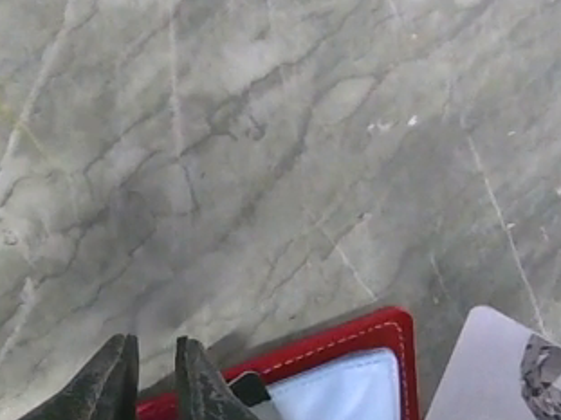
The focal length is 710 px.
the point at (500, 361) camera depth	15.3 cm
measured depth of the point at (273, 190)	16.0 cm
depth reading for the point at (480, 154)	18.7 cm
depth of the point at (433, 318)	19.5 cm
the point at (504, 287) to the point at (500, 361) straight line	5.4 cm
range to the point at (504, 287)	20.4 cm
